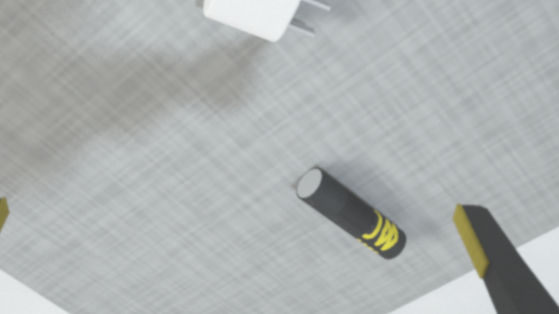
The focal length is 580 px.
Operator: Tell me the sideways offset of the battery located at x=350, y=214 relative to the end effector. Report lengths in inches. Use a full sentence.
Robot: Measured left/right from the fingertips, the battery located at x=350, y=214 sits 2.4 inches right.
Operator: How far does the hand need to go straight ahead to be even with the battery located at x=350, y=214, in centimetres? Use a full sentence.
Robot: For the fingertips to be even with the battery located at x=350, y=214, the arm must advance 12.8 centimetres.
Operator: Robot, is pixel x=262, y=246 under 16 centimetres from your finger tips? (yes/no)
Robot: No.
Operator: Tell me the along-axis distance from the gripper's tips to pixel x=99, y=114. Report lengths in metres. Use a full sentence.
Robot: Pixel x=99, y=114 lies ahead of the gripper tips, along the gripper axis, by 0.142 metres.
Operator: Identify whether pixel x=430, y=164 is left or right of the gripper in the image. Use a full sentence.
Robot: In this image, pixel x=430, y=164 sits on the gripper's right.
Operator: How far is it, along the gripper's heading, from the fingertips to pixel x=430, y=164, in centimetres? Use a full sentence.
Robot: Along the gripper's pointing direction, pixel x=430, y=164 lies ahead of the fingertips by 14.7 centimetres.
